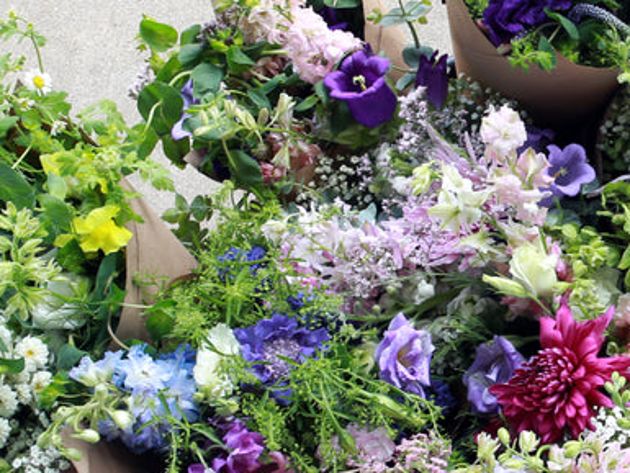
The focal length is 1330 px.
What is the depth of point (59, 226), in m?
1.043
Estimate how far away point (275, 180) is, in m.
1.177
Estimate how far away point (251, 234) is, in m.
1.114
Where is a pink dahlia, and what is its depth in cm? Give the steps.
Pixel: (560, 378)
Edges: (519, 432), (611, 308)
Apparent span = sqrt((611 - 519)^2 + (432 - 308)^2) = 154 px
True span: about 11.5 cm
Distance from the camera = focal length * true span / apparent span = 1330 * 11.5 / 154 = 99.3 cm
